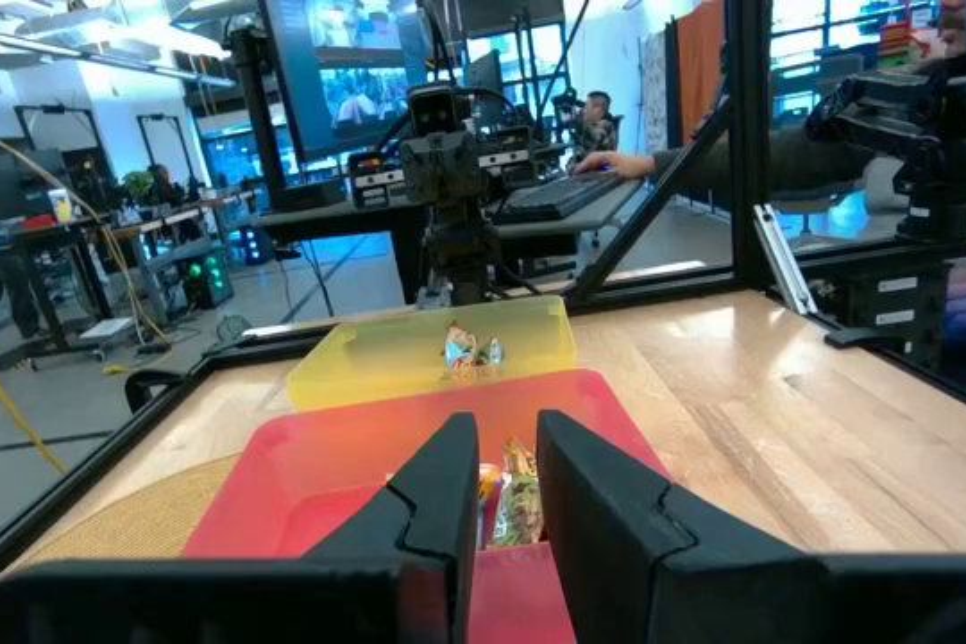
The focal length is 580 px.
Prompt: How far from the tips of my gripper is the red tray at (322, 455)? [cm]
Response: That's about 36.4 cm.

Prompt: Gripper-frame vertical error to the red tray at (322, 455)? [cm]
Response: Go 19.1 cm down.

